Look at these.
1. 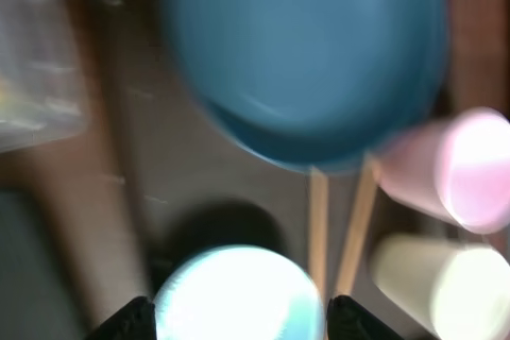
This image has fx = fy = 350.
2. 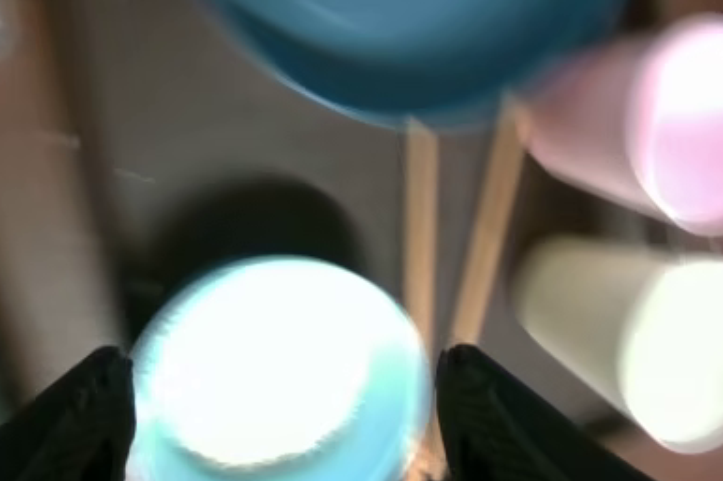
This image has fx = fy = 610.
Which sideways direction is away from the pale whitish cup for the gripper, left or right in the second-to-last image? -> left
